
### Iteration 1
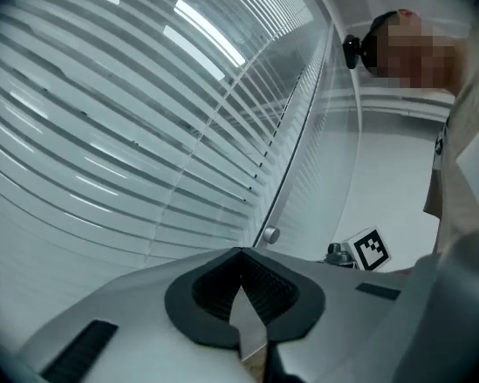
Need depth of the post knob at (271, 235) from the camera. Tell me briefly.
I'd say 22.1 cm.
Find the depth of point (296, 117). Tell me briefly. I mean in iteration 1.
26.7 cm, roughly.
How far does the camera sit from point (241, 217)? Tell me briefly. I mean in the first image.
I'd say 23.5 cm.

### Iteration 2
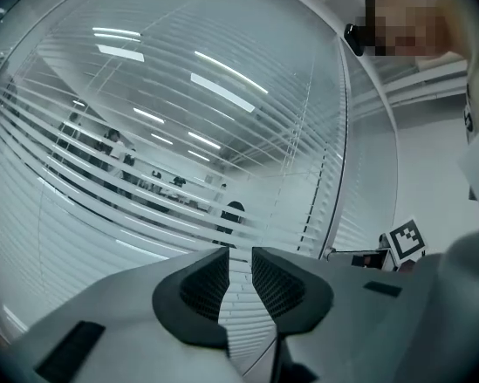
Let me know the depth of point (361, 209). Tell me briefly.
Roughly 36.7 cm from the viewpoint.
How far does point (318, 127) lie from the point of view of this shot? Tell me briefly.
Roughly 25.6 cm from the viewpoint.
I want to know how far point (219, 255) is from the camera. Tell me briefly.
8.8 cm.
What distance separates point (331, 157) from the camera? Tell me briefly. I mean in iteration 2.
Approximately 27.6 cm.
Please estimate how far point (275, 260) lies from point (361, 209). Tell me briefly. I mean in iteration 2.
I'd say 50.1 cm.
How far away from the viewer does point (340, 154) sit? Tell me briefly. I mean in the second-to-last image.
It's 63.4 cm away.
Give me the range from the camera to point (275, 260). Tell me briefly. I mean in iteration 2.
Depth: 7.7 cm.
